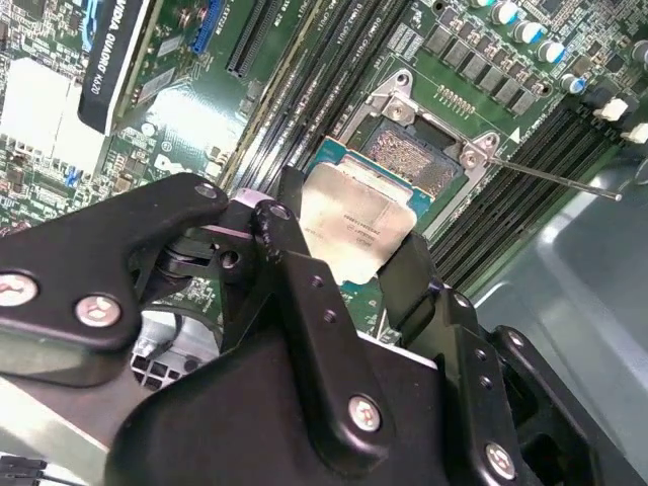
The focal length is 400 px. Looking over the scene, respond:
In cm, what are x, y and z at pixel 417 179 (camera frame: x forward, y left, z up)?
(21.0, -5.0, 3.2)

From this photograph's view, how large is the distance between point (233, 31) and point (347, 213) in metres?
0.100

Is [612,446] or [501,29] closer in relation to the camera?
[612,446]

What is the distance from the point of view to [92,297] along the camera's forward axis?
0.205ft

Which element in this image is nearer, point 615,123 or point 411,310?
point 411,310

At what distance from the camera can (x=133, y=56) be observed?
4.58 inches

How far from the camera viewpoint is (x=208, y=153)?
0.675ft

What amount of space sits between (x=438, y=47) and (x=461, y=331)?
0.131m

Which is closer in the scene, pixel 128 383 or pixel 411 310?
pixel 128 383

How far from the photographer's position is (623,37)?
7.06 inches

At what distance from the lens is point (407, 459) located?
67mm

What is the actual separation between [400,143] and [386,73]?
34mm

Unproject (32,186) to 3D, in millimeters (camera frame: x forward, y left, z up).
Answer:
(214, 156, 29)

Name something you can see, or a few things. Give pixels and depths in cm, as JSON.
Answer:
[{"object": "open socket", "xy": [416, 158], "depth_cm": 20.4}, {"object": "cpu", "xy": [353, 229], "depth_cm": 14.6}]

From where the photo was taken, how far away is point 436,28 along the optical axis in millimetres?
172

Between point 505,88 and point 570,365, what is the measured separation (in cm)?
13.1

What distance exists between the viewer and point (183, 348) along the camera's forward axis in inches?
11.83

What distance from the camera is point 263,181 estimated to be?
21.2 centimetres
